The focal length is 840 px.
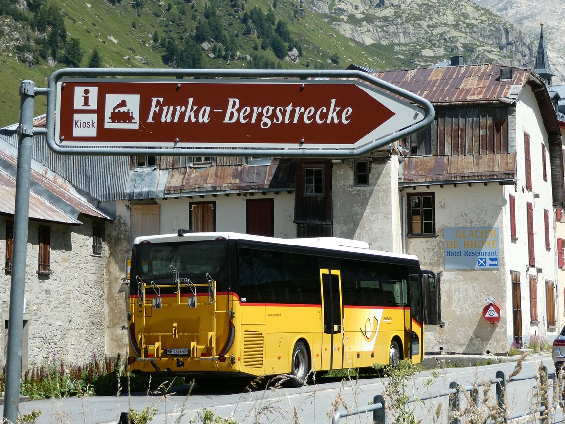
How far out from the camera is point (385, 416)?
17.9 feet

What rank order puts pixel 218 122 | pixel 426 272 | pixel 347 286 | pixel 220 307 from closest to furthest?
pixel 218 122 < pixel 220 307 < pixel 347 286 < pixel 426 272

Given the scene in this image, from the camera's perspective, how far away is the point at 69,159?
36677mm

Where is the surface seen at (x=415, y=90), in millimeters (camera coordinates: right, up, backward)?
(5765, 5268, -36163)

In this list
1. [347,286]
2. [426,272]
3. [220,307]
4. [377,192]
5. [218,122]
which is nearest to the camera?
[218,122]

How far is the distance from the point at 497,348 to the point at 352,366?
11809mm

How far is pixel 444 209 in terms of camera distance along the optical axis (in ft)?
109

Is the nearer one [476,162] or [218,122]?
[218,122]

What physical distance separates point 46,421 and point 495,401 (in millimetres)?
9111

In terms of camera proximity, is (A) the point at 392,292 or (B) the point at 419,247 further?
(B) the point at 419,247

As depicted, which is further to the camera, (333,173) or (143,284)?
(333,173)

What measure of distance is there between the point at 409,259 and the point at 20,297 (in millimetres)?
19903

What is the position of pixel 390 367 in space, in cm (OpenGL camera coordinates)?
(102, -148, -793)

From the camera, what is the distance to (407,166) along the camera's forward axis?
3379cm

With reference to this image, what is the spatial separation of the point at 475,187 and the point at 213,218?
10.9 metres

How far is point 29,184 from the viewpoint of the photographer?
15.8 ft

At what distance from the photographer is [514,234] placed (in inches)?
1316

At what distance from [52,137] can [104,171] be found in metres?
31.5

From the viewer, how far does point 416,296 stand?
24.1 metres

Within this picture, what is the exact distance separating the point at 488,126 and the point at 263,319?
18078mm

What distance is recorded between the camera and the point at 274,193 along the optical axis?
34.5m

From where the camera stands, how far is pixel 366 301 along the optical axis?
21.8 metres

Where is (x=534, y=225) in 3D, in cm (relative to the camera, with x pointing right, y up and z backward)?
(1130, -61, -3742)
